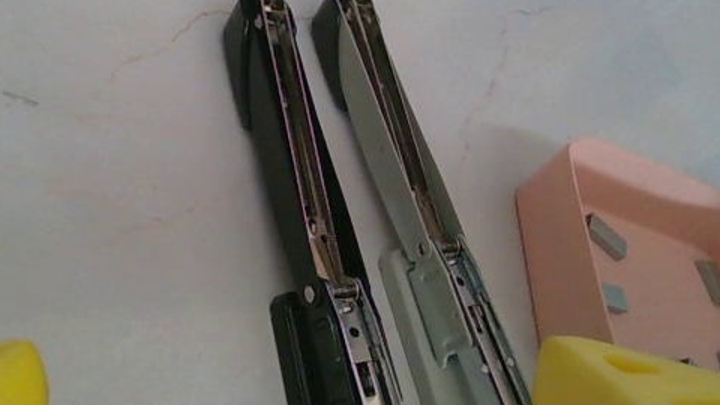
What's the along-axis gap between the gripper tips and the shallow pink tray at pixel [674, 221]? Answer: 23.0cm
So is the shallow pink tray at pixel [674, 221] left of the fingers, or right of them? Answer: right
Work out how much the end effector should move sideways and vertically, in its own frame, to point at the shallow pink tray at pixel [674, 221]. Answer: right: 23.3cm, then down: 11.9cm
